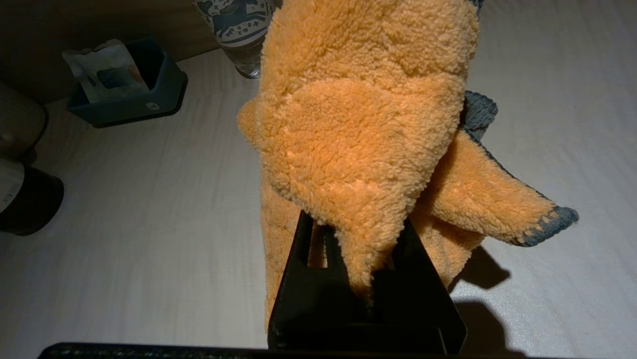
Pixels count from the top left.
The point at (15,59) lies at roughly 35.5 cm from the camera.
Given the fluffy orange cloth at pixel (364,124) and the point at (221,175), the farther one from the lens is the point at (221,175).
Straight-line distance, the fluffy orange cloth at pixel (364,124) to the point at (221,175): 22.7 cm.
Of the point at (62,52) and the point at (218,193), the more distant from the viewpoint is the point at (62,52).
